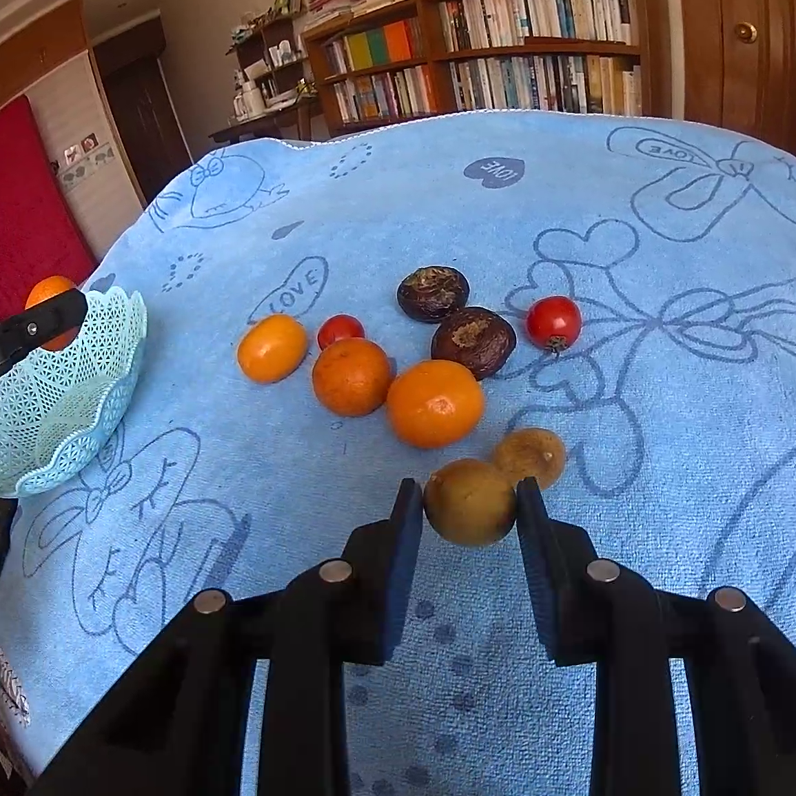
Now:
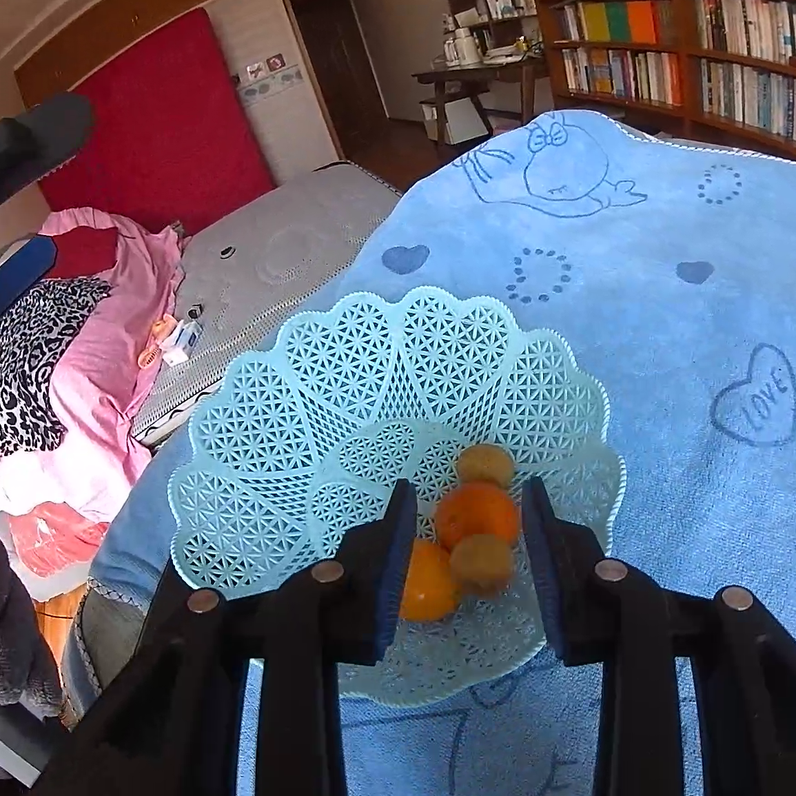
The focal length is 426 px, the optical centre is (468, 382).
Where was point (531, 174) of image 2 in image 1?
[196, 203]
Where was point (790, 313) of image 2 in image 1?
[350, 230]
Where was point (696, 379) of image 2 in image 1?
[251, 298]
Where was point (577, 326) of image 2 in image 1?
[193, 295]
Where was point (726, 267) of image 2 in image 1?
[315, 217]
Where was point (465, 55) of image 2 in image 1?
[252, 107]
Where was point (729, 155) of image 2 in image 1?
[371, 134]
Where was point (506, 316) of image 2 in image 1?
[124, 295]
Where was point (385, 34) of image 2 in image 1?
[190, 97]
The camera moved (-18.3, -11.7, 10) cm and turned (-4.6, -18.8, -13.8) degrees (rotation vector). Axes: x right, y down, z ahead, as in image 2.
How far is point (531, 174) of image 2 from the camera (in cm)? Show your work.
In image 1: (196, 203)
Lens distortion: too large to triangulate
Depth by eye: about 36.3 cm
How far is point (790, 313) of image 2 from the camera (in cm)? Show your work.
In image 1: (350, 230)
Lens distortion: too large to triangulate
Depth by eye: about 23.8 cm
